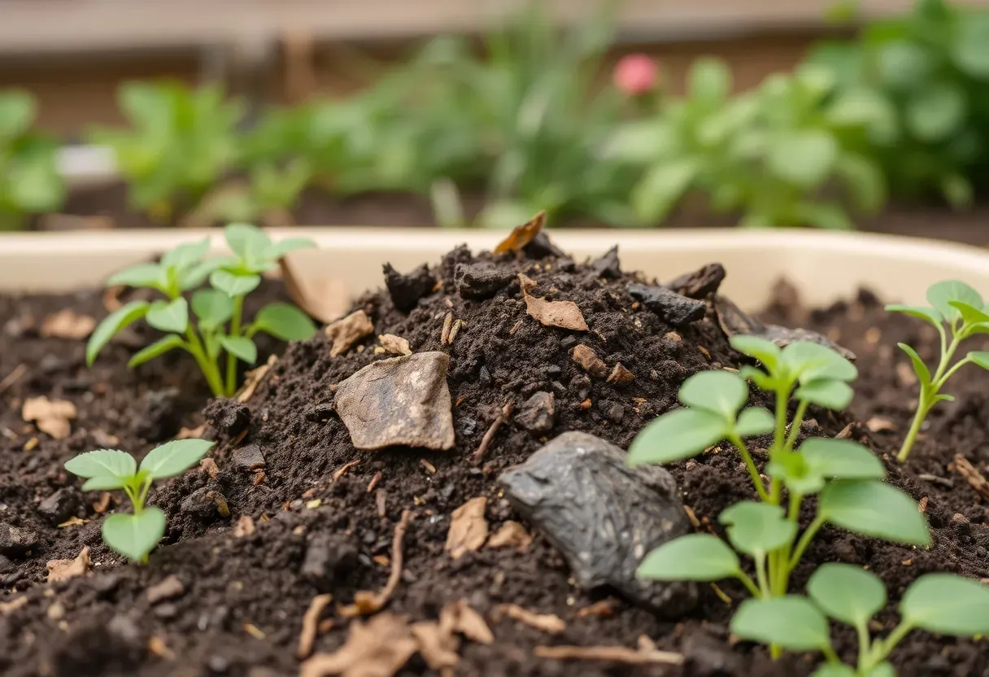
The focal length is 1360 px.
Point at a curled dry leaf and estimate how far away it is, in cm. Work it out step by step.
Location: (533, 618)
Edges: (498, 607), (566, 629)
Size in the image = sqrt((566 - 498)^2 + (629 - 607)^2) = 71 px
Real size ≈ 2.7 cm
Distance from the camera = focal length * real size / size in the image = 1360 * 2.7 / 71 = 51.7 cm
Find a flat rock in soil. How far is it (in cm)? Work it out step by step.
Location: (603, 515)
Edges: (536, 452), (694, 602)
Size in the image = sqrt((694 - 536)^2 + (602 - 452)^2) = 218 px
Real size ≈ 8.5 cm
Distance from the camera = focal length * real size / size in the image = 1360 * 8.5 / 218 = 53.0 cm
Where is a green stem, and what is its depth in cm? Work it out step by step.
Location: (233, 334)
Edges: (229, 395), (238, 296)
Size in the image = sqrt((238 - 229)^2 + (395 - 296)^2) = 99 px
Real size ≈ 5.2 cm
Distance from the camera = focal length * real size / size in the image = 1360 * 5.2 / 99 = 71.4 cm
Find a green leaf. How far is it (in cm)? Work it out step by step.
Location: (873, 511)
Edges: (821, 493), (927, 529)
Size in the image = sqrt((927 - 821)^2 + (529 - 493)^2) = 112 px
Real size ≈ 4.1 cm
Distance from the camera = focal length * real size / size in the image = 1360 * 4.1 / 112 = 49.8 cm
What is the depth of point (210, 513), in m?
0.59
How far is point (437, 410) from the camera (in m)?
0.59
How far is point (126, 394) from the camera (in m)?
0.78
